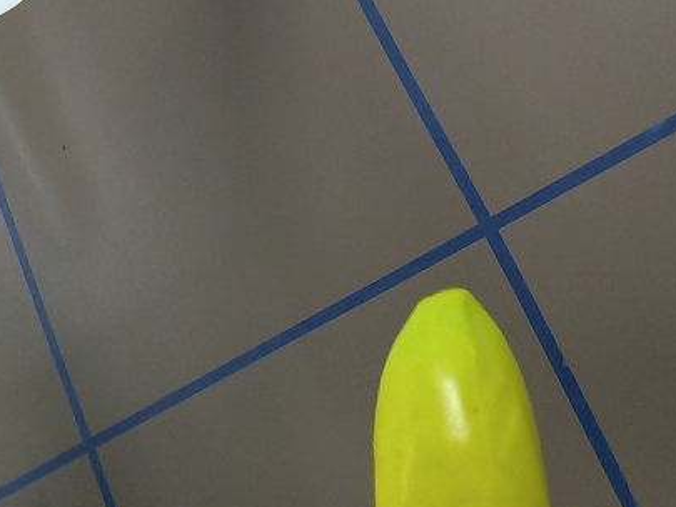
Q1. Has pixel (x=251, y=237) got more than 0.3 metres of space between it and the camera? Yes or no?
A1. yes

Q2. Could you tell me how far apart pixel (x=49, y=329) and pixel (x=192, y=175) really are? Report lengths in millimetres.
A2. 203 millimetres

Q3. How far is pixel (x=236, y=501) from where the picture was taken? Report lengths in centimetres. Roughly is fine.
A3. 62 centimetres

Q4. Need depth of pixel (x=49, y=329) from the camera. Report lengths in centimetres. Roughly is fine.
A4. 70 centimetres

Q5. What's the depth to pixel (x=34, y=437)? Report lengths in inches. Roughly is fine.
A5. 28 inches

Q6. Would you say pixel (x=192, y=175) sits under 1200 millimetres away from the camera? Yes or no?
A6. yes

